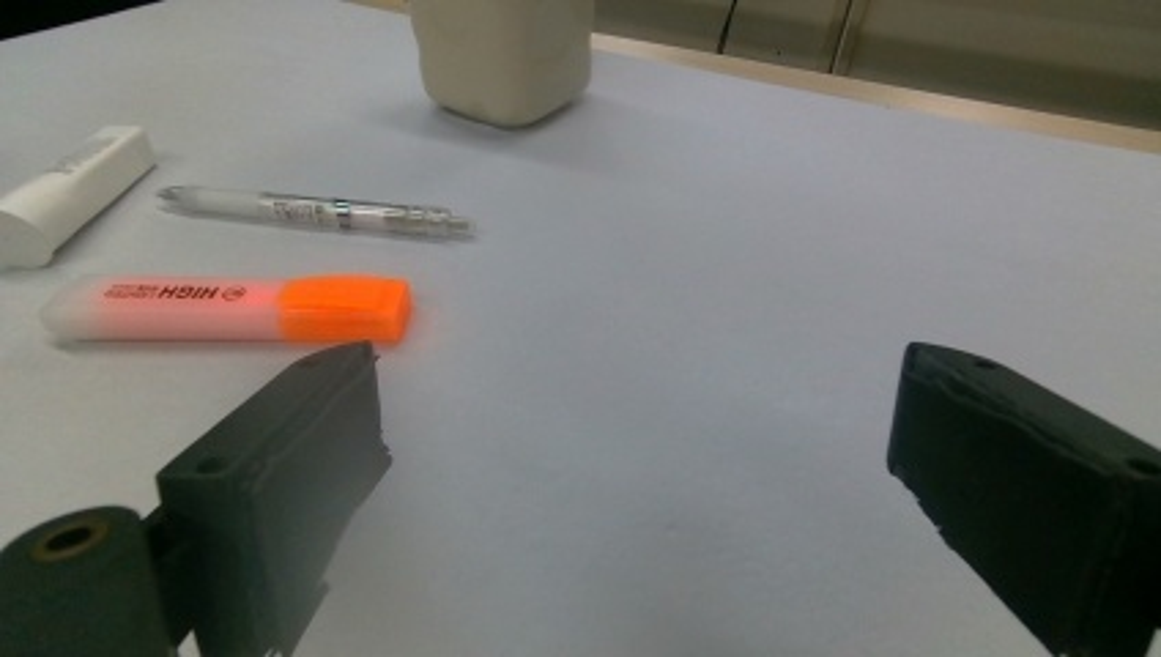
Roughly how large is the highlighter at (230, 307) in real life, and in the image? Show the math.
Real span ≈ 12.5 cm
Edge pixels: (45, 307), (409, 307)
Apparent span = 409 - 45 = 364 px
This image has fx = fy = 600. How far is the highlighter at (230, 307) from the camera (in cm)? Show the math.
Distance from the camera = focal length * real span / apparent span = 600 * 12.5 / 364 = 20.6 cm
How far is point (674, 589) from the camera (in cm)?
14.5
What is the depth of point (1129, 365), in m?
0.201
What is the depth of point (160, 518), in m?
0.062
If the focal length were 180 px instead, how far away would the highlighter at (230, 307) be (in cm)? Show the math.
Distance from the camera = focal length * real span / apparent span = 180 * 12.5 / 364 = 6.2 cm
